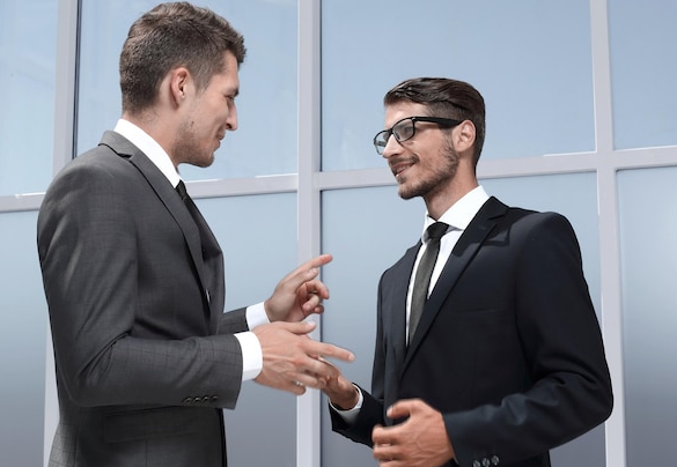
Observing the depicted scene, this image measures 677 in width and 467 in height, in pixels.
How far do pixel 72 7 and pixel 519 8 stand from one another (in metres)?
2.26

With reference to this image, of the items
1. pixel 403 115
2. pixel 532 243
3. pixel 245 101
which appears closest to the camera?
pixel 532 243

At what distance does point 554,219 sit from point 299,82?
214 cm

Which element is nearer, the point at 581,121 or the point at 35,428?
the point at 581,121

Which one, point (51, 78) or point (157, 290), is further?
point (51, 78)

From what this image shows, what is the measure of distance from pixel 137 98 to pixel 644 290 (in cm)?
229

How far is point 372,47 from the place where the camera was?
3843 mm

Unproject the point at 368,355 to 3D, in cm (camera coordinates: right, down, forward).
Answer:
(13, 52, 365)

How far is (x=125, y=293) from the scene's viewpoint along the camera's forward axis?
1.40m

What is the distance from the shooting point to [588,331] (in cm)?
176

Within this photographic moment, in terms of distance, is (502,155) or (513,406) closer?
(513,406)

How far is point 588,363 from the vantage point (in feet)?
5.67

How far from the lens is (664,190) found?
3.28 meters

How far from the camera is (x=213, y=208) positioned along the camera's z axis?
3998 mm

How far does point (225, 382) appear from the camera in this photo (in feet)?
4.66

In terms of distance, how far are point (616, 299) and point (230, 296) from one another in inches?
66.6

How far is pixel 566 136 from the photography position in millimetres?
3461

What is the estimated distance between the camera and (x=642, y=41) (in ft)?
11.1

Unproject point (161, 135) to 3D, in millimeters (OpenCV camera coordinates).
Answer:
(-344, -190, 1651)

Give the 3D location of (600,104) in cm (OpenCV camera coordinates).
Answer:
(104, -51, 337)

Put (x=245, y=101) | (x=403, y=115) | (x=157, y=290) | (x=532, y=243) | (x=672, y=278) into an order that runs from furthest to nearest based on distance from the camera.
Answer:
(x=245, y=101), (x=672, y=278), (x=403, y=115), (x=532, y=243), (x=157, y=290)

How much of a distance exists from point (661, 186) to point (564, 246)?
1623mm

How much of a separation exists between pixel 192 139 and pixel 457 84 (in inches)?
33.5
